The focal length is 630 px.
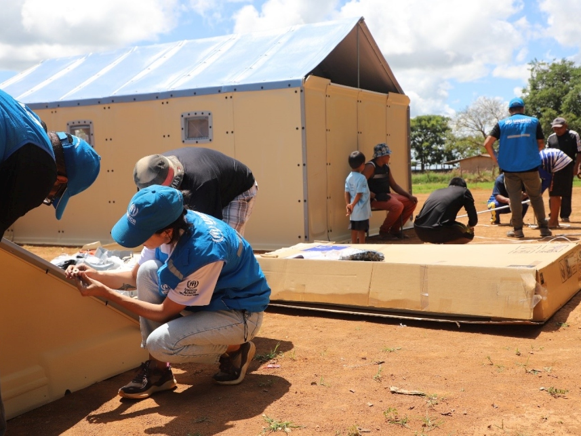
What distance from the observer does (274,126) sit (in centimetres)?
825

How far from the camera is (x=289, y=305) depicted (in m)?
5.18

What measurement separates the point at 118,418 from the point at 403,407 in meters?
1.37

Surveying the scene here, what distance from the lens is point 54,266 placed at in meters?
3.29

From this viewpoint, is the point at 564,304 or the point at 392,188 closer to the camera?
the point at 564,304

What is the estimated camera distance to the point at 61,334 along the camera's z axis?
335cm

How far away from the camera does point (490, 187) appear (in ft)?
93.0

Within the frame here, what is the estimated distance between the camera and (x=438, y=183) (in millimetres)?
36289

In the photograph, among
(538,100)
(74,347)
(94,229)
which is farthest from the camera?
(538,100)

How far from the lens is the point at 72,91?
996 centimetres

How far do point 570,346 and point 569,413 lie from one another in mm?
1139

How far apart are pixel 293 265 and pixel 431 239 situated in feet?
8.82

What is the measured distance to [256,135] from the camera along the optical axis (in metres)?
8.40

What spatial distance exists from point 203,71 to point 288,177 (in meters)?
2.13

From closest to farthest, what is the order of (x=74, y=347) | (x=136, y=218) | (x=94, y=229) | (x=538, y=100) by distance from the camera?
(x=136, y=218), (x=74, y=347), (x=94, y=229), (x=538, y=100)

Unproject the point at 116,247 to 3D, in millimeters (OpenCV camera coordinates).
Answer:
(-2160, 362, 7833)

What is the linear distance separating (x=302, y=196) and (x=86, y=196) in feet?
12.0

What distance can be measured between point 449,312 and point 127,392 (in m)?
2.30

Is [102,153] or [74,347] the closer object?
[74,347]

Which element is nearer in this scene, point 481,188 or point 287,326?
point 287,326

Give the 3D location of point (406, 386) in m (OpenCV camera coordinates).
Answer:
(0.61, 0.88, 3.28)

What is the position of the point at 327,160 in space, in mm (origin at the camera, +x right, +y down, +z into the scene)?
(512, -790, 8609)

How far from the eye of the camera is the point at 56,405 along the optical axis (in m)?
3.26
